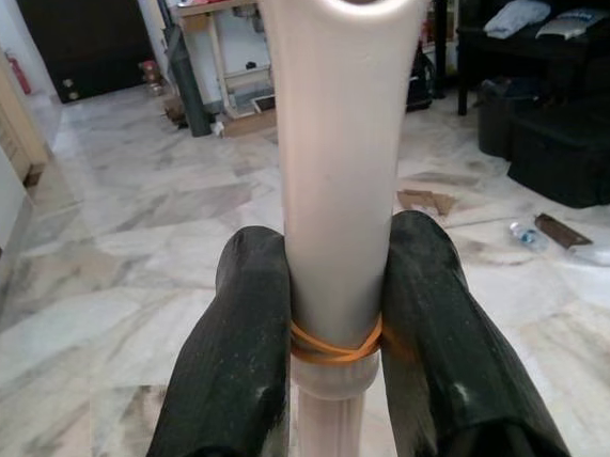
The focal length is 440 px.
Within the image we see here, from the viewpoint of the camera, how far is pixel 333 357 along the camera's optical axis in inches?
3.48

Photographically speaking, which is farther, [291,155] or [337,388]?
[337,388]

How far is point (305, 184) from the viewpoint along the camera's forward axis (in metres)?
0.072

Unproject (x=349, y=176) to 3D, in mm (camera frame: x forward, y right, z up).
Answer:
(70, 7, 8)

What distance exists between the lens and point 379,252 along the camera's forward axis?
0.081m

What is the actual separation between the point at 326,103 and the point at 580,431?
1048mm

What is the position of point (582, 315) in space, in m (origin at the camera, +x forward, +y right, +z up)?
(1.082, 0.686, -0.215)

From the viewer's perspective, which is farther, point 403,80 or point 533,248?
point 533,248

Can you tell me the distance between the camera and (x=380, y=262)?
0.083 m

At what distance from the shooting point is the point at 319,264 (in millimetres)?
79

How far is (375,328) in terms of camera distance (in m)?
0.090

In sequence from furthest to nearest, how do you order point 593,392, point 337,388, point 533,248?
1. point 533,248
2. point 593,392
3. point 337,388

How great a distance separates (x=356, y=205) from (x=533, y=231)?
4.715 ft

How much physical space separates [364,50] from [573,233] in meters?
1.480

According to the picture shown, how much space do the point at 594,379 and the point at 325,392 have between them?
3.550 ft

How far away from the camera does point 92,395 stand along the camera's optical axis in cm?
111.1

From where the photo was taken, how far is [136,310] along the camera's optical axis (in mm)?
1355
